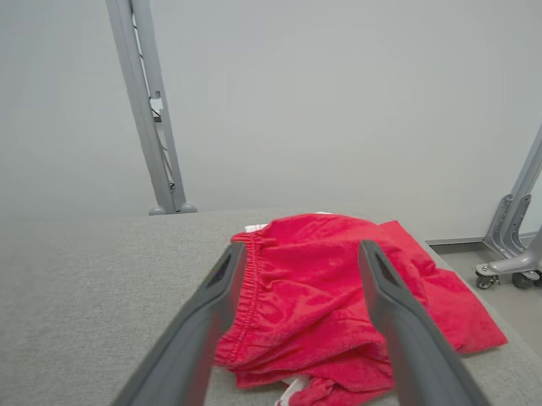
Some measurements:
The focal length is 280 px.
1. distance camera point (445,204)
76.1 cm
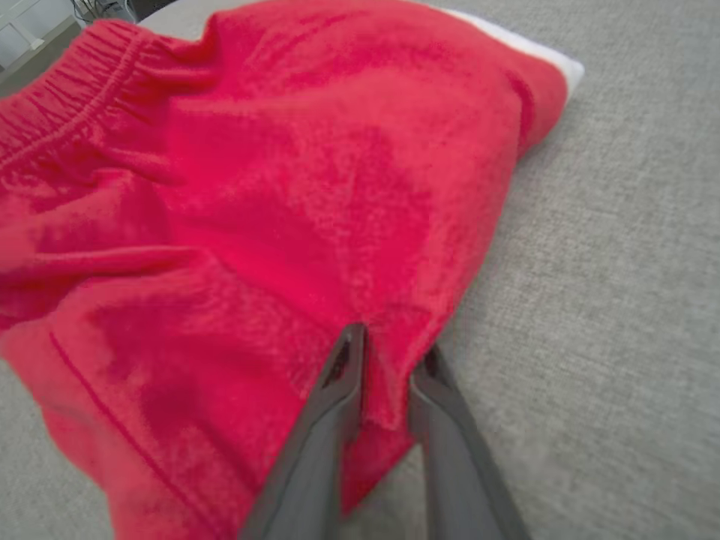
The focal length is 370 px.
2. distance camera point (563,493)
7.1 cm
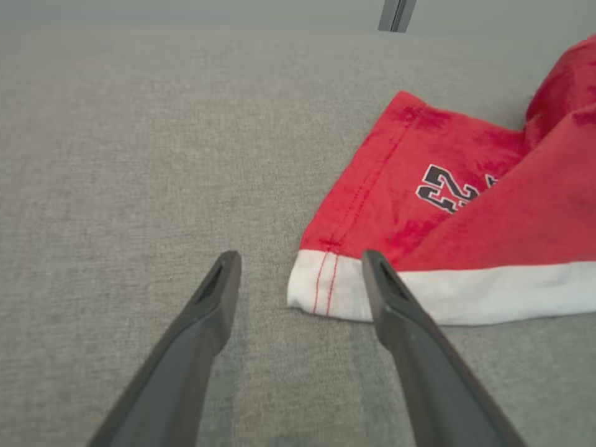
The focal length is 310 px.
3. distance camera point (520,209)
13.3 cm
